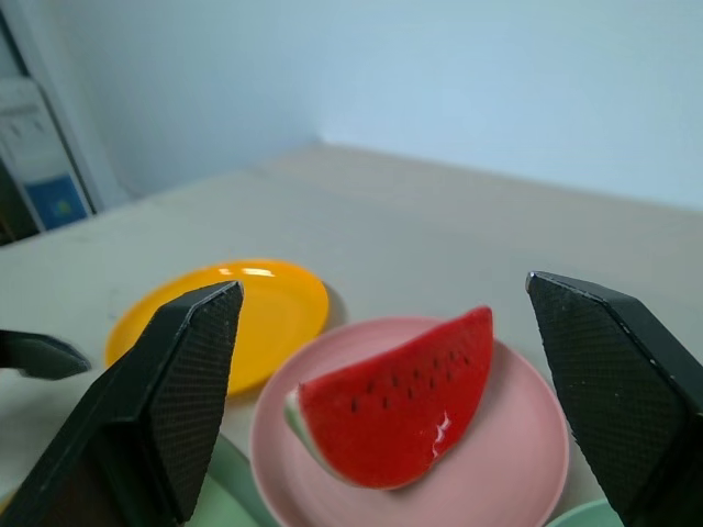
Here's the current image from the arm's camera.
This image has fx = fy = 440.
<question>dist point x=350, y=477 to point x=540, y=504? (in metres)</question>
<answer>0.100</answer>
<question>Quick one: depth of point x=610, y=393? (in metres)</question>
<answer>0.072</answer>
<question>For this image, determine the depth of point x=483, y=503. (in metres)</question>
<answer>0.233</answer>
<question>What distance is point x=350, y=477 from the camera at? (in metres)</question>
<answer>0.229</answer>
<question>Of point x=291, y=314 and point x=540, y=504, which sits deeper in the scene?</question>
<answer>point x=291, y=314</answer>
